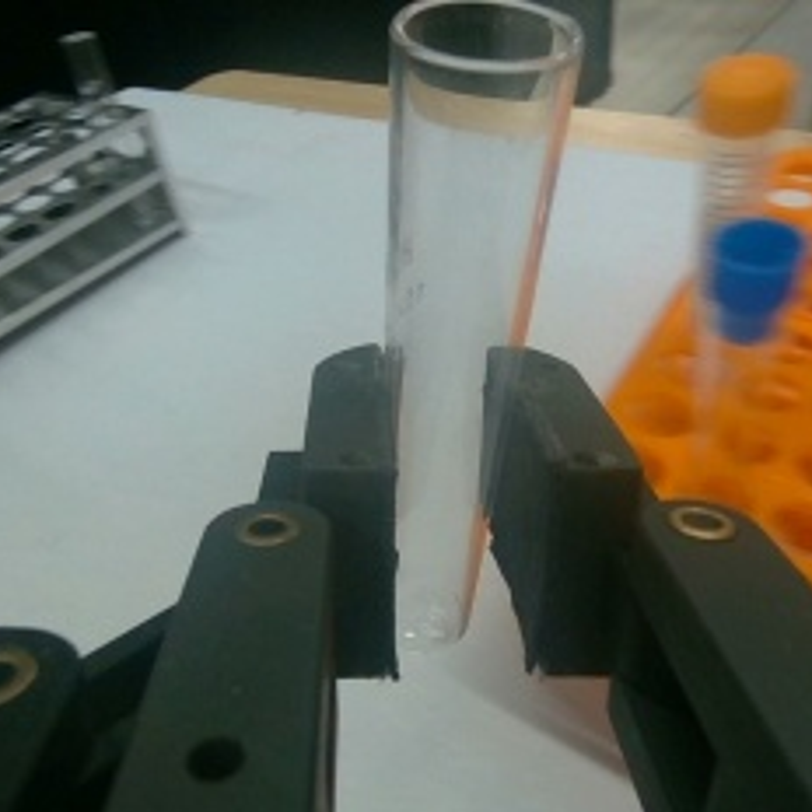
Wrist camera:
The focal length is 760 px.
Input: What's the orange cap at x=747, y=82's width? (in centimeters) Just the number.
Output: 2.0
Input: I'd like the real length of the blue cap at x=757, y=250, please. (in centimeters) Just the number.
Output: 2.2
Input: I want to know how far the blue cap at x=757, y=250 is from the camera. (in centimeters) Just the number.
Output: 13.6
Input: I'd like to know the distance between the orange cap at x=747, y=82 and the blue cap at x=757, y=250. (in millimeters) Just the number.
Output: 63
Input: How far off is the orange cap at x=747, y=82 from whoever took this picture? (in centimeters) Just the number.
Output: 17.4
